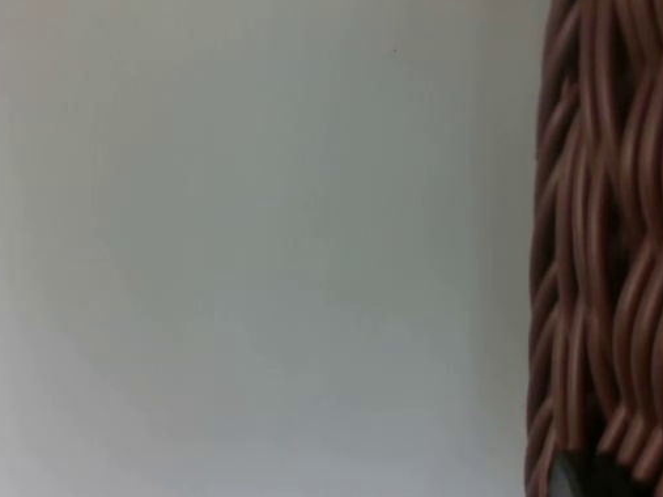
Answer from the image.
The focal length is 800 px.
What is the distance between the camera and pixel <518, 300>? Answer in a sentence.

From the lens, pixel <518, 300> is about 30.8 cm away.

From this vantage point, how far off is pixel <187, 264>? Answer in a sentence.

The range from the camera to pixel <187, 264> is 26.5 cm.

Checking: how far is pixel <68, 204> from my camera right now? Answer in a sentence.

Relative to the camera, pixel <68, 204> sits at a depth of 25.1 cm.

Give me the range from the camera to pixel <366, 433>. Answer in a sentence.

From where the picture was taken, pixel <366, 433> is about 29.0 cm away.

